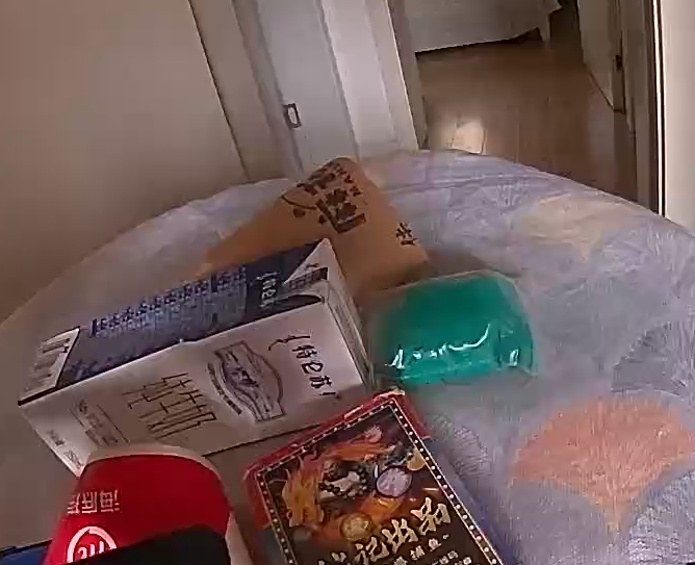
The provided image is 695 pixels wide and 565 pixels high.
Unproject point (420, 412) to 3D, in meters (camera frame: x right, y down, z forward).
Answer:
(0.025, 0.045, 0.219)

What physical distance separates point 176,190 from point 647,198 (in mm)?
864

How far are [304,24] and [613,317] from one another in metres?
2.261

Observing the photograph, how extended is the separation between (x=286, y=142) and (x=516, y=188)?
7.547ft

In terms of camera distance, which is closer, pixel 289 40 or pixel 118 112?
pixel 118 112

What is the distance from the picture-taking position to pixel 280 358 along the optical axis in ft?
0.709

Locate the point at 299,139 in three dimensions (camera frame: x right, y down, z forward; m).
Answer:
(-0.210, -0.568, 2.527)

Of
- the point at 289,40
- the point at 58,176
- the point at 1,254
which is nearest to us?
the point at 1,254

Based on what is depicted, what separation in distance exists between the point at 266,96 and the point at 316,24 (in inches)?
13.48

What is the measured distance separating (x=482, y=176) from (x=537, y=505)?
0.675 ft

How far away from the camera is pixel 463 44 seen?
361.2 centimetres

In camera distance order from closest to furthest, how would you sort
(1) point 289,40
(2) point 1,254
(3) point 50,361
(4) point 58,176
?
(3) point 50,361 → (2) point 1,254 → (4) point 58,176 → (1) point 289,40

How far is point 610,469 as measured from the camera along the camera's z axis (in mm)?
173

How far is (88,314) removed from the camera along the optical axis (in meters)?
0.376

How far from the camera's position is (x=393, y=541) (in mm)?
160

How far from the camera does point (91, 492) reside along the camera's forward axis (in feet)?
0.584

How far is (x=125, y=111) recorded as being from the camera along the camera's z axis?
0.930 m

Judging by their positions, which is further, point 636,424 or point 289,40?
point 289,40

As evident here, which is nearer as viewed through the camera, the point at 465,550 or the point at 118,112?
the point at 465,550

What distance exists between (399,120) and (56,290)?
2129 mm

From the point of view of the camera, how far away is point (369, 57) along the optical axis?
2302mm

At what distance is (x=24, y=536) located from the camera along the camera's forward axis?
0.801 feet

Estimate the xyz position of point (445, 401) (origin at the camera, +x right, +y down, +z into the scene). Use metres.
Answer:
(0.034, 0.041, 0.219)
